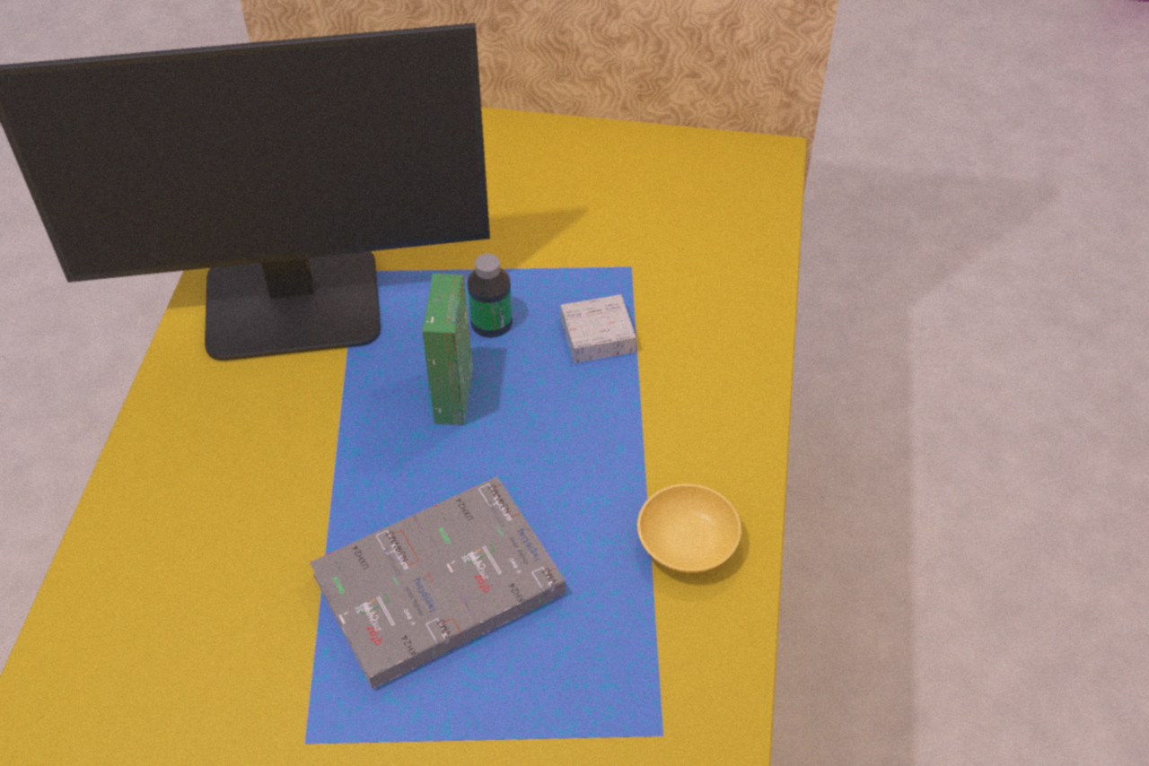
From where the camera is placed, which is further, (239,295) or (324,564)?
(239,295)

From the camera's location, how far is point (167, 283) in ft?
8.79

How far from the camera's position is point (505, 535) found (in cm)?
150.6

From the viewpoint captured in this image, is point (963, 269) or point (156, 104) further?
point (963, 269)

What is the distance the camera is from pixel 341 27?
1934mm

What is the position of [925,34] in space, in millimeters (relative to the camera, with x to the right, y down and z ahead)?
(819, -815, 3181)

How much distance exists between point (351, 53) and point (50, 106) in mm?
328

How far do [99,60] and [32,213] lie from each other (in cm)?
150.6

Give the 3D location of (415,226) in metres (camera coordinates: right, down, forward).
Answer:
(-0.197, -0.193, 1.679)

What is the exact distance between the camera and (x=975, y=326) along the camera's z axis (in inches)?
102.62

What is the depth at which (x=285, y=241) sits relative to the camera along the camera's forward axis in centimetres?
166.7

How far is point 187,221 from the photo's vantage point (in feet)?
5.31

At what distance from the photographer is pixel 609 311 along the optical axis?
5.620 feet

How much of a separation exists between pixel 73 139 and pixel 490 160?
0.62 metres

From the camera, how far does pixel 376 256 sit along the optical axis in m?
1.82

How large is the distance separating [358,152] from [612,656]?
2.105ft

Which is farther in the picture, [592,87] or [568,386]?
[592,87]
